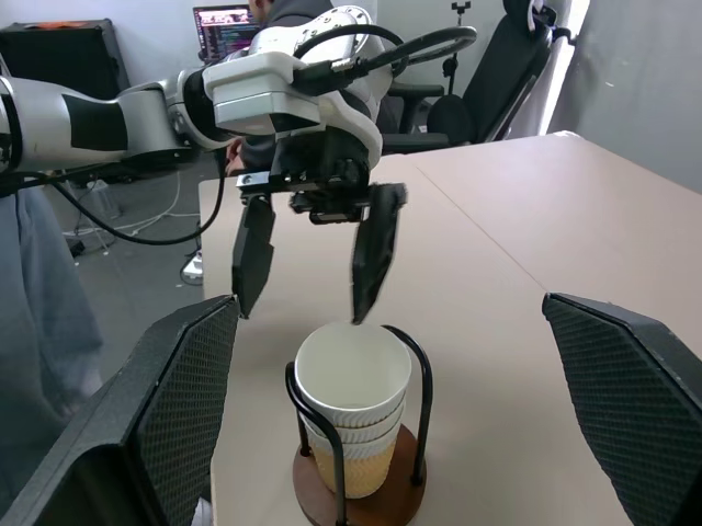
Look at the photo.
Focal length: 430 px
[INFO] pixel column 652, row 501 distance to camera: 6.8 cm
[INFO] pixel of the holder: column 375, row 511
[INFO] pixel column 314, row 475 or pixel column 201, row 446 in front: Pixel column 201, row 446
